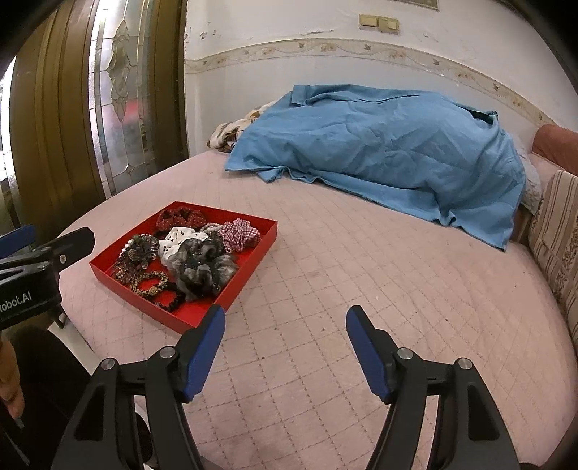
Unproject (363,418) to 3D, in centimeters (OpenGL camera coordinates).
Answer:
(7.5, -16.3, -15.7)

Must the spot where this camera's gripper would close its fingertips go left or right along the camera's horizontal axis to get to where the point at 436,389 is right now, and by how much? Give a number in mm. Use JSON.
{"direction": "right", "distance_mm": 57}

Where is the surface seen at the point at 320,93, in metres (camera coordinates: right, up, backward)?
(0.151, 0.653, -0.758)

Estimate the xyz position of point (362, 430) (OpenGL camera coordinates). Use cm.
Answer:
(7.3, -17.0, -14.7)

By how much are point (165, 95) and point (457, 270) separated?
4.737ft

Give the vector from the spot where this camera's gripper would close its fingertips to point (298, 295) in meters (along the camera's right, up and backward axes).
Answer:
(0.017, -0.026, -0.162)

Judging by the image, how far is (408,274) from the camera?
1.096 feet

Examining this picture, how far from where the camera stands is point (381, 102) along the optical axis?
636mm

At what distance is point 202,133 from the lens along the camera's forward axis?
118.1 cm

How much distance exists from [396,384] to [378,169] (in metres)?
0.614

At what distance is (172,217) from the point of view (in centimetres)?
35.7

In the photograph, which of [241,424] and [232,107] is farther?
[232,107]

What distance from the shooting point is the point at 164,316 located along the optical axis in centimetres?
21.4

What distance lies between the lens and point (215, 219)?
0.417 m

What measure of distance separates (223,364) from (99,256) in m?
0.267

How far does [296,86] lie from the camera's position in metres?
0.783

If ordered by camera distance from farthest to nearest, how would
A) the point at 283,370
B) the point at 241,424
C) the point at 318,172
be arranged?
the point at 318,172
the point at 283,370
the point at 241,424

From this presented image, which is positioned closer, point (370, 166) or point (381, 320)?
point (381, 320)

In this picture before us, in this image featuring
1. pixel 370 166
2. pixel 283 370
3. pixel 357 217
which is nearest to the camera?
pixel 283 370

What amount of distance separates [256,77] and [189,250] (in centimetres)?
104.1

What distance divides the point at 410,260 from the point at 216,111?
1241 millimetres

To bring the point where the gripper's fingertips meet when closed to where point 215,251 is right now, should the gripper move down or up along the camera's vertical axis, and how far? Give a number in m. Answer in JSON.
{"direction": "up", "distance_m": 0.033}

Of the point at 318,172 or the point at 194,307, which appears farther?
the point at 318,172

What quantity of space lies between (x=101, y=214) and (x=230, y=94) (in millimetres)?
923

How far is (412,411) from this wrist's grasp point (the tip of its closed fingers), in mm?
93

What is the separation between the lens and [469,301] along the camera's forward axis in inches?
10.87

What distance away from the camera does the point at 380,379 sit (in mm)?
66
